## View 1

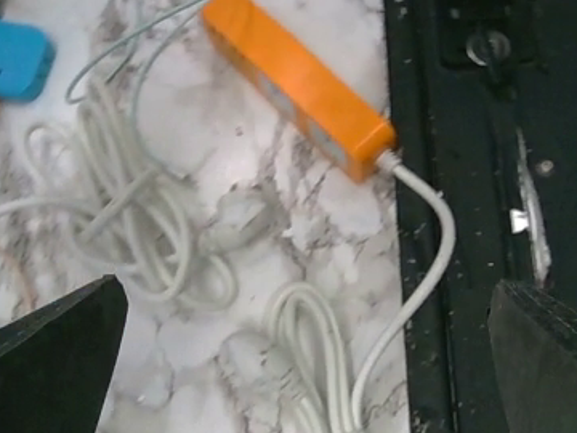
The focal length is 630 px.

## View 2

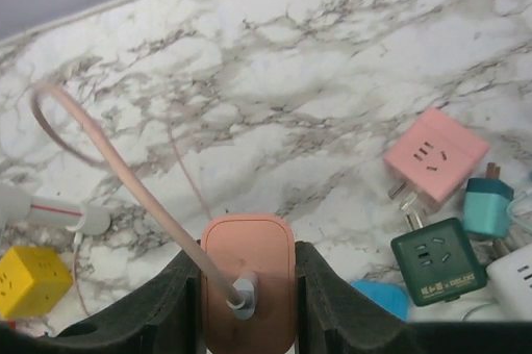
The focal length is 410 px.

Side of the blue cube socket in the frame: right.
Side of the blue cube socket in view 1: left.
